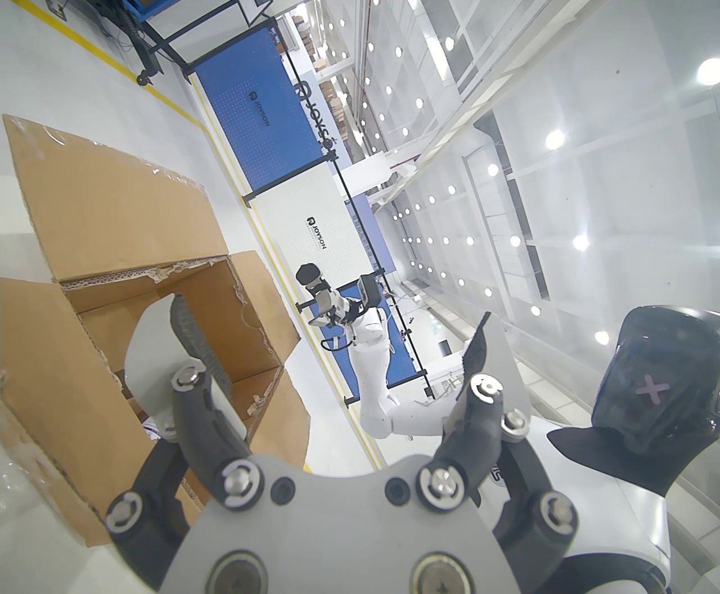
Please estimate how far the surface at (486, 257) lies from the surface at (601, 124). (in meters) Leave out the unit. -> 3.13
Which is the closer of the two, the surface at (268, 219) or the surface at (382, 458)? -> surface at (268, 219)
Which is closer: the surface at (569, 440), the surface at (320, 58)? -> surface at (569, 440)
